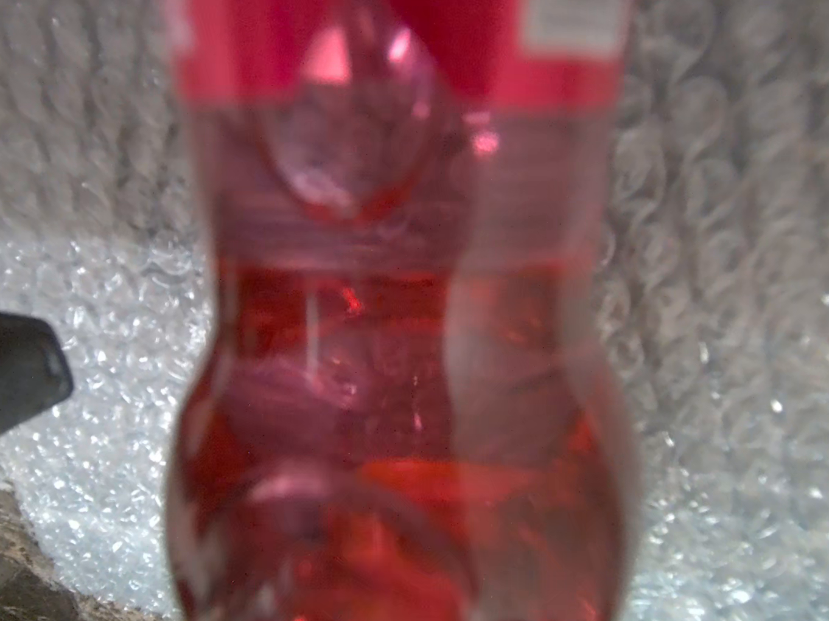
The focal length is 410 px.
- What is the separation between the fingertips and the bubble wrap sheet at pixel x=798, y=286? Give it in centimetres. Answer in JSON.
- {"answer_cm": 9.3}
